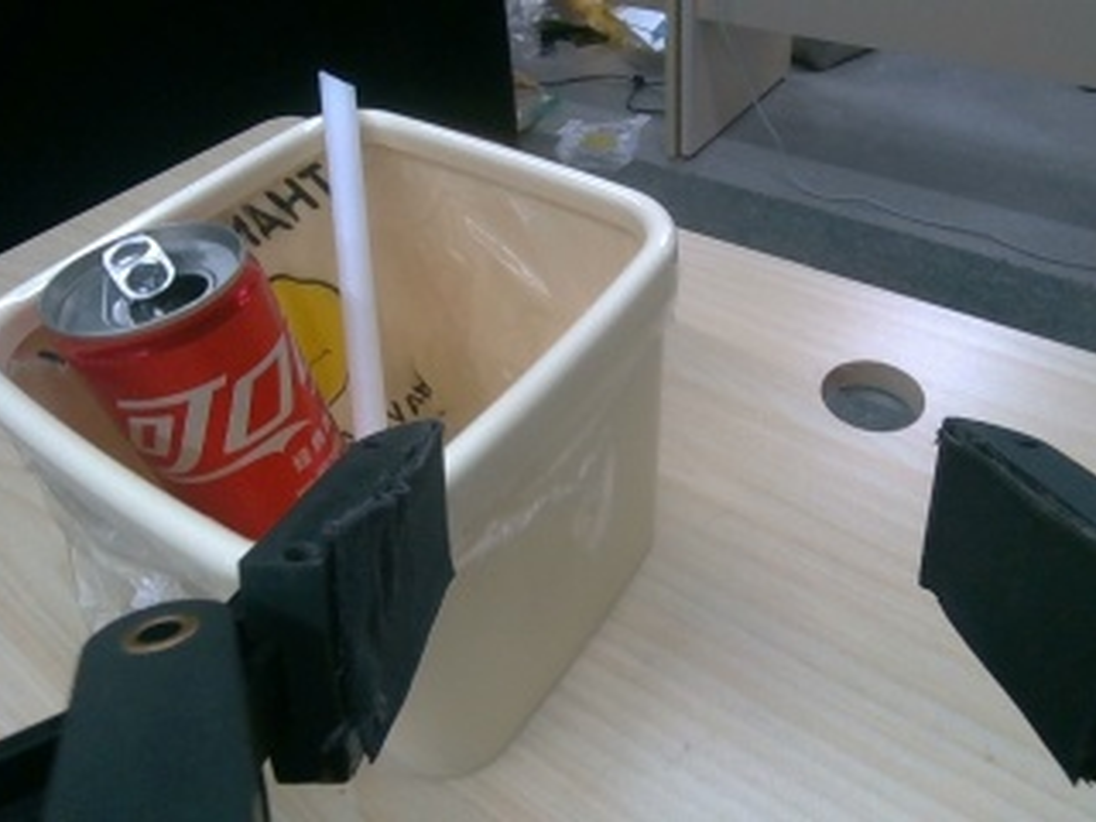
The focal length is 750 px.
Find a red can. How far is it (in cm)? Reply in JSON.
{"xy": [159, 309], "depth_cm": 20.1}
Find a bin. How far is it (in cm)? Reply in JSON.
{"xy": [522, 248], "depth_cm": 26.9}
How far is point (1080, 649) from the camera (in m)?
0.070
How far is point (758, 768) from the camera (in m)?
0.252
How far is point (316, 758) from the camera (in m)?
0.068
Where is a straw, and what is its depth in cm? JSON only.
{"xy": [340, 97], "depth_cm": 25.9}
